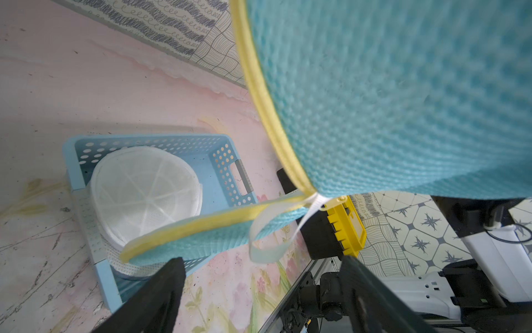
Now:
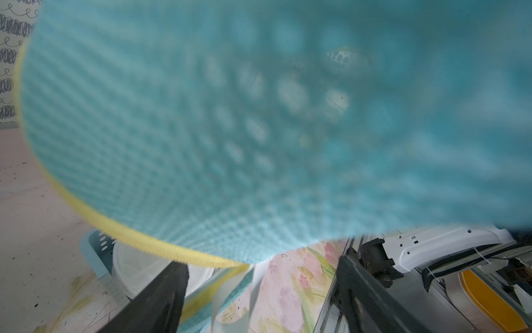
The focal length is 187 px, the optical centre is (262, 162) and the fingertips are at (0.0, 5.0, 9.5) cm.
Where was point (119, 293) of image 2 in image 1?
[89, 215]
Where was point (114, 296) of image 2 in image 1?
[83, 216]
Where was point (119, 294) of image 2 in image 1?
[89, 216]
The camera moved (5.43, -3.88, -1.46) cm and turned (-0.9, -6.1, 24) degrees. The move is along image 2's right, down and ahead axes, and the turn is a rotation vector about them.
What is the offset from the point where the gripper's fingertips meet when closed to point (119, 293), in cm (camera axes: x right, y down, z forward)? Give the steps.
Match in image 1: (89, 215)
Lens distortion: small
Corrected for the turn = (89, 215) rotated by (0.9, 6.1, -24) degrees = (155, 264)
Shift in x = 155 - 119 = 36 px
Pixels from centre = 155 - 262 = -107 px
Depth = (focal length × move right - pixels from centre × move ahead) / shift = (187 × 5.43 - (-107) × (-1.46)) / 36 = (1015.41 - 156.22) / 36 = 859.19 / 36 = 23.9 cm
Right of the camera ≈ -18.3 cm
Down from the camera ≈ 15.7 cm
From the fingertips = (right, down, depth) - fingertips = (-18.3, 15.7, 23.9) - (0.0, 5.0, 9.5) = (-18.3, 10.7, 14.4) cm
Between the fingers? no
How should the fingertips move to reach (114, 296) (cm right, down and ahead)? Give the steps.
Match in image 1: (83, 216)
Lens distortion: small
Corrected for the turn = (83, 216) rotated by (0.9, 6.1, -24) degrees = (151, 267)
Shift in x = 151 - 114 = 37 px
Pixels from centre = 151 - 262 = -111 px
Depth = (focal length × move right - pixels from centre × move ahead) / shift = (187 × 5.43 - (-111) × (-1.46)) / 37 = (1015.41 - 162.06) / 37 = 853.35 / 37 = 23.1 cm
Right of the camera ≈ -18.3 cm
Down from the camera ≈ 15.6 cm
From the fingertips = (right, down, depth) - fingertips = (-18.3, 15.6, 23.1) - (0.0, 5.0, 9.5) = (-18.3, 10.6, 13.6) cm
Between the fingers? no
